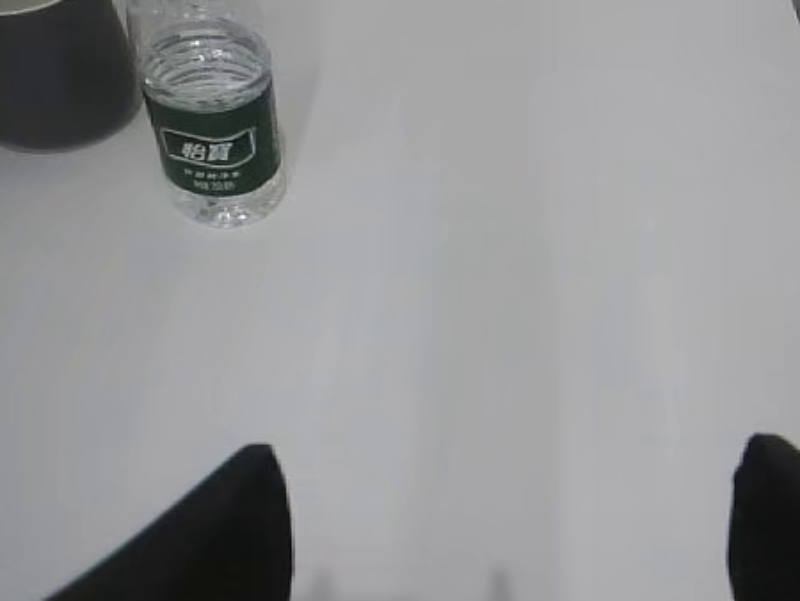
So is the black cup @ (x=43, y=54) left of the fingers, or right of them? left
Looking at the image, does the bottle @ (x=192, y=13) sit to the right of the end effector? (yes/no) no
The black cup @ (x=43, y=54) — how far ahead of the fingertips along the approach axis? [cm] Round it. 34
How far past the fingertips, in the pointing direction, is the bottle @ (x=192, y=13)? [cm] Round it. 29
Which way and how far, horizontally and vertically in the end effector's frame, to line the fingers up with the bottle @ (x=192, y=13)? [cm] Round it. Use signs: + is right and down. (-13, -4)
